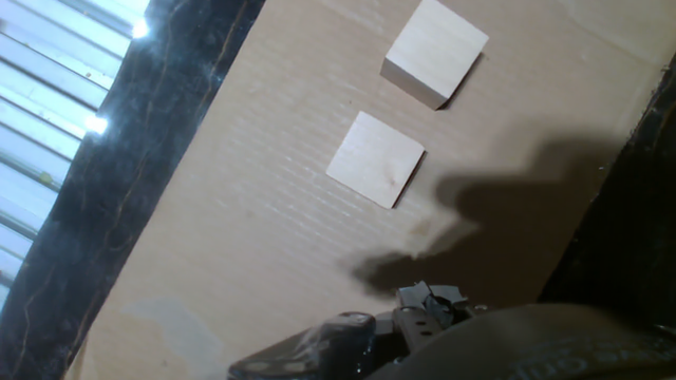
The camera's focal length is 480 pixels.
[request] Judge whether the spot at pixel [61, 231] lies more than 60cm away from the camera.
a: No
b: Yes
[reply] a
[request] Looking at this photo, is the spot at pixel [439, 48] or the spot at pixel [225, 179] farther from where the picture was taken?
a: the spot at pixel [439, 48]
b: the spot at pixel [225, 179]
[reply] b
[request] Tell me how far into the scene the spot at pixel [339, 277] sits, measured from the camera.
a: 12.7cm
b: 37.1cm
c: 21.7cm
[reply] b
[request] Guess how far the spot at pixel [485, 18] is from the lens.
a: 36.1cm
b: 17.7cm
[reply] a
[request] What is the depth value of the spot at pixel [221, 312]?
a: 37.4cm
b: 24.5cm
[reply] a
